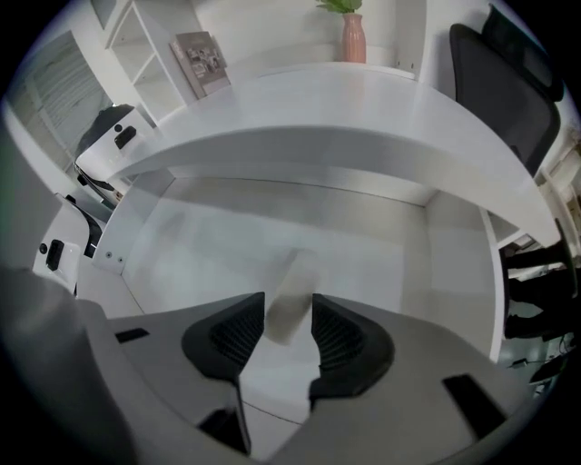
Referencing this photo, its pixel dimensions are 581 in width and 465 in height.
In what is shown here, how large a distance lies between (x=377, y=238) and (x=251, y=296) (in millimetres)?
146

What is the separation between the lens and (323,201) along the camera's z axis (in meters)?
0.179

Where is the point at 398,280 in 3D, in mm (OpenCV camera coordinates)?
(118, 57, 122)

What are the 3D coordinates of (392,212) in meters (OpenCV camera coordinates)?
(0.134, -0.021, 0.154)

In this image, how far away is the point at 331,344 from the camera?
0.068 m

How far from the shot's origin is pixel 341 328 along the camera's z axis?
0.062 metres

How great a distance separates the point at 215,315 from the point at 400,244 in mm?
189

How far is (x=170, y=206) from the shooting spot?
245 mm

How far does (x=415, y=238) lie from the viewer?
0.135 m

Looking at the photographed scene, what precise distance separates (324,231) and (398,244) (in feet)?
0.299

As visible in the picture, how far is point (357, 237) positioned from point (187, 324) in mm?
166

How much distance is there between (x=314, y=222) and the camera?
0.553ft

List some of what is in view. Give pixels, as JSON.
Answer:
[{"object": "small pale block", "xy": [292, 300]}]

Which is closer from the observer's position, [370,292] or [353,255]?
[370,292]

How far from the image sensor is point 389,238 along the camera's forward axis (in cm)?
14.2

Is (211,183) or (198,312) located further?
(211,183)

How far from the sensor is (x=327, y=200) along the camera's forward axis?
0.179 meters
